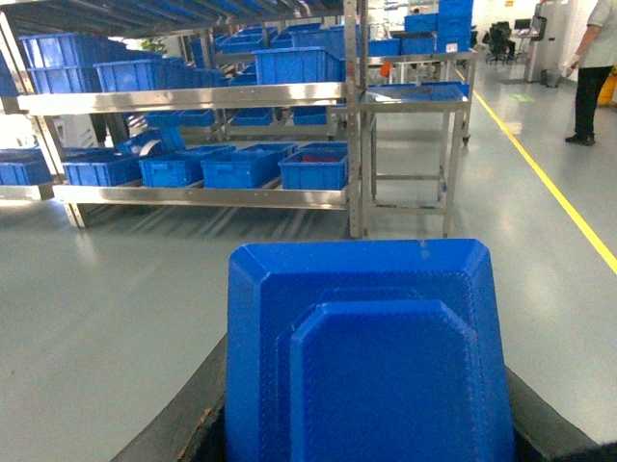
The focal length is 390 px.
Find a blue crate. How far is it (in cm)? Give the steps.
Location: (311, 64)
Opposite edges: (296, 49), (297, 81)
Size in the image = √((297 − 296)² + (81 − 49)²) = 32 px
Real size ≈ 14.2 cm
Depth = focal length × real size / size in the image = 390 × 14.2 / 32 = 173.1 cm
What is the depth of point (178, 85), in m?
2.24
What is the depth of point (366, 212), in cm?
232.3
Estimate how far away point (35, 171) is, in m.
2.52
